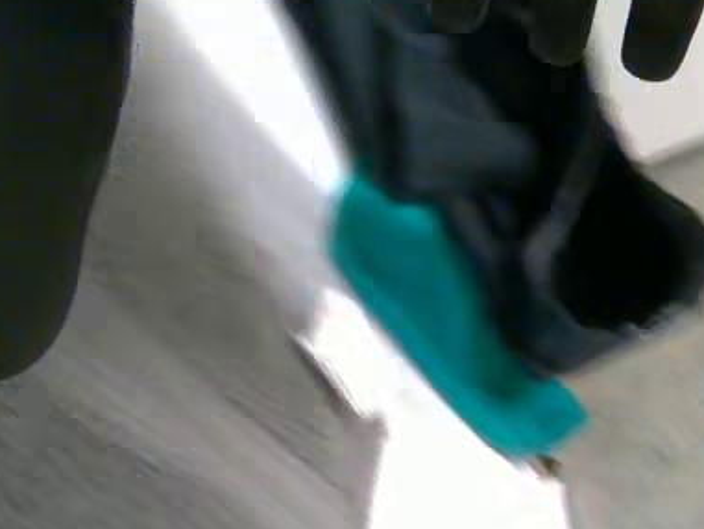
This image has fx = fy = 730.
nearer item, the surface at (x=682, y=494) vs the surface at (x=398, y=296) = the surface at (x=398, y=296)
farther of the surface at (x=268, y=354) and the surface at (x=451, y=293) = the surface at (x=451, y=293)
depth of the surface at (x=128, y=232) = 0.253m
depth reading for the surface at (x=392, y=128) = 0.417m
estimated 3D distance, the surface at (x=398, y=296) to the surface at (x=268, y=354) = 0.126m
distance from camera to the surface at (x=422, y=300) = 0.420m
